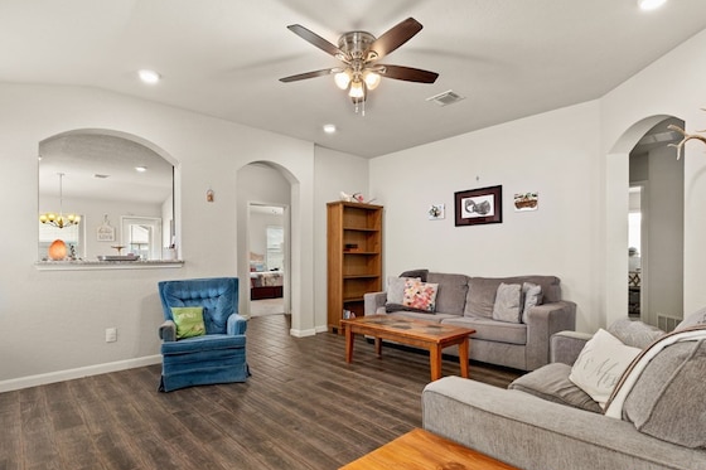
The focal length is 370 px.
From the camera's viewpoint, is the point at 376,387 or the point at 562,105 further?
the point at 562,105

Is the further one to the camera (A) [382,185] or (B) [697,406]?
(A) [382,185]

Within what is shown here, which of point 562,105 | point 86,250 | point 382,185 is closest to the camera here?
point 562,105

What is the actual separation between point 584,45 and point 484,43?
80 cm

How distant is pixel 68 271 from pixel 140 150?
8.70 ft

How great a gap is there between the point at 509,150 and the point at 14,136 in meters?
5.19

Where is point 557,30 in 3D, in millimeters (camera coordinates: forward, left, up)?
(2741, -1479, 1474)

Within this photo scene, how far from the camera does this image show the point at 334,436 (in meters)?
2.32

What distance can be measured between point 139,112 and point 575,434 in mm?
4370

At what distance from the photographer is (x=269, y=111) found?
418 cm

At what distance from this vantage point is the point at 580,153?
416cm

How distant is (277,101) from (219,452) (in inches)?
128

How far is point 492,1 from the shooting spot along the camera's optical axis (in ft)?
7.88

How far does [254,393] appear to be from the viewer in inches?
119

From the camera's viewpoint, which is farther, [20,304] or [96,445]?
[20,304]

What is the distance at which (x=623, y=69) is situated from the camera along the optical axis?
11.0 feet

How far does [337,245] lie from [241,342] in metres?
2.39

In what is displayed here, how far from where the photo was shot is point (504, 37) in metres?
2.81

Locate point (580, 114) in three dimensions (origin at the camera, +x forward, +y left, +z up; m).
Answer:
(4.15, -2.50, 1.33)

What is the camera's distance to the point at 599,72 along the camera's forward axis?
134 inches

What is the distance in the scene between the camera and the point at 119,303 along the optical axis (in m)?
3.61

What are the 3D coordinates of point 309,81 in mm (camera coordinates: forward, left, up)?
(3442, 409, 1427)

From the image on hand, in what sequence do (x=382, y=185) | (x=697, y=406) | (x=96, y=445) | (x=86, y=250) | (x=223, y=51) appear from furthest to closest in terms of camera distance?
(x=86, y=250) → (x=382, y=185) → (x=223, y=51) → (x=96, y=445) → (x=697, y=406)
